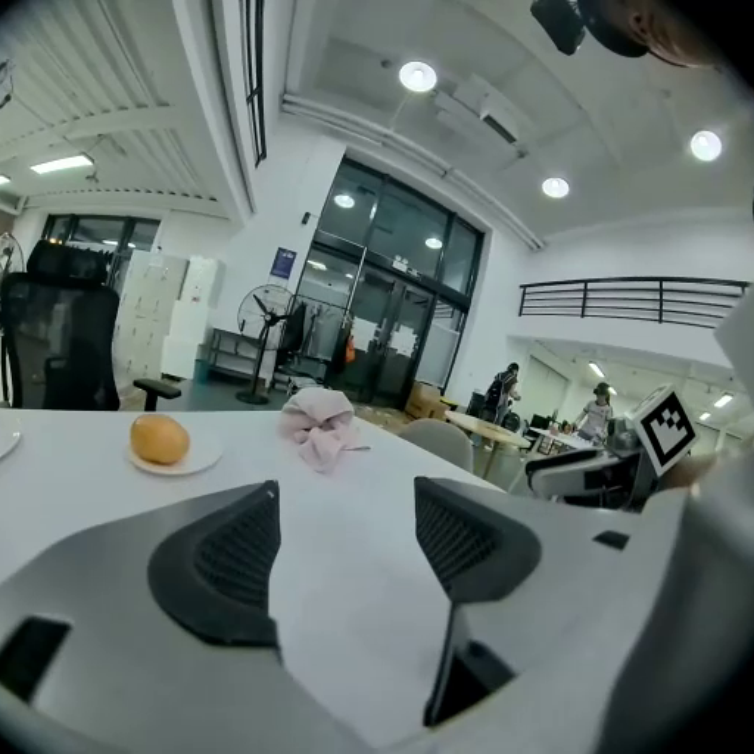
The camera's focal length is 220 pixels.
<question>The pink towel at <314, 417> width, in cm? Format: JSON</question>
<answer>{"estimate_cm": 14}</answer>
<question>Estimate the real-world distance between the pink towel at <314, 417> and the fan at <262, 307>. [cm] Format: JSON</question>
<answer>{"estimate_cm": 236}</answer>
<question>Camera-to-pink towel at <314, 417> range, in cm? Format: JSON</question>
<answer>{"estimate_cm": 45}</answer>
